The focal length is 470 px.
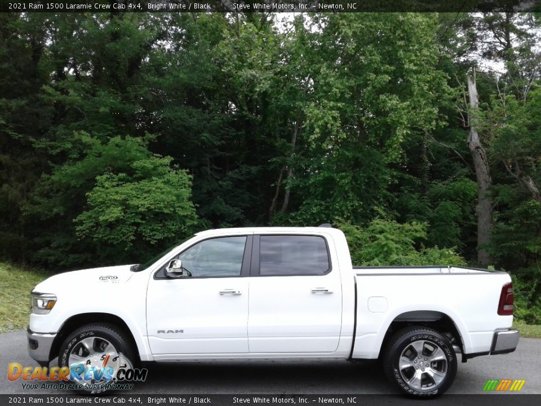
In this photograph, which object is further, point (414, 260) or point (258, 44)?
point (258, 44)

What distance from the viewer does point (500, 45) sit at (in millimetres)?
26469

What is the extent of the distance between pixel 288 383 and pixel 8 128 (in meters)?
22.3

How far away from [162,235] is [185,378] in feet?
37.4

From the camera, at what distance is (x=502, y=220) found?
20.1 m

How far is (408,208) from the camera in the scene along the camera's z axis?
73.1 feet

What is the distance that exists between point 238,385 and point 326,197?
15741mm

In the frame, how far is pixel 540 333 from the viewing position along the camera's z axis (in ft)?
29.3

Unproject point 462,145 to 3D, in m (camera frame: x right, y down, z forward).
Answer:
(10.22, -3.05, 25.11)

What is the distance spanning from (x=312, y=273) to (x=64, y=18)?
852 inches

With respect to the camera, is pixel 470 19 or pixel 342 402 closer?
pixel 342 402

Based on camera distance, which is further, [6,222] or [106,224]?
[6,222]

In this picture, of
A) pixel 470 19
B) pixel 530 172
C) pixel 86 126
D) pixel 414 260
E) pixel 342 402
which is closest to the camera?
pixel 342 402

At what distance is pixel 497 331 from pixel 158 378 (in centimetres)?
404

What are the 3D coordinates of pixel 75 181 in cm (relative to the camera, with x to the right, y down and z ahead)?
(-756, -84, 1825)

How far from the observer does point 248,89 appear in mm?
23984

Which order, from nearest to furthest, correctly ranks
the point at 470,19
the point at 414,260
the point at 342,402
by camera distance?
the point at 342,402 < the point at 414,260 < the point at 470,19

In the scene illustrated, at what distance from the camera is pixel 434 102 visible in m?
22.0

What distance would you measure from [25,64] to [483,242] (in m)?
23.5

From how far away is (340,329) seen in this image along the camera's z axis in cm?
519

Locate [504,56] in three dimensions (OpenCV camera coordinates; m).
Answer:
(12.09, -7.57, 24.39)

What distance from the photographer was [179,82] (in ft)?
71.4

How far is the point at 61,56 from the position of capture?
22.7 meters
